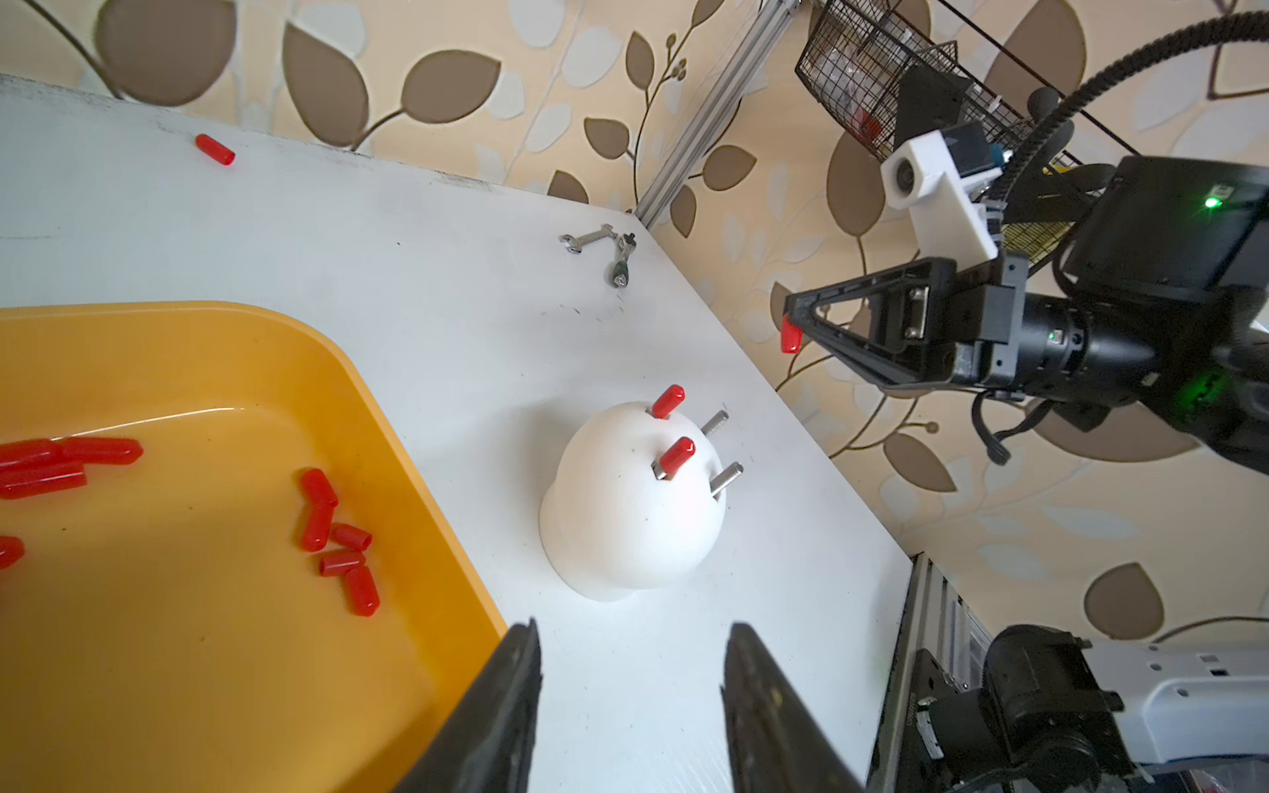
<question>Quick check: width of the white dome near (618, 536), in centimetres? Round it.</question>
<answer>Somewhere near 13 centimetres.</answer>
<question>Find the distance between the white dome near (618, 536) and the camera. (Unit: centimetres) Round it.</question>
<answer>It's 25 centimetres away.</answer>
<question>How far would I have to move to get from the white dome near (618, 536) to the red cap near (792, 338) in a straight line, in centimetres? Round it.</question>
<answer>16 centimetres or so.</answer>
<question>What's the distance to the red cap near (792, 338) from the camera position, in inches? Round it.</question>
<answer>Somewhere near 11 inches.</answer>
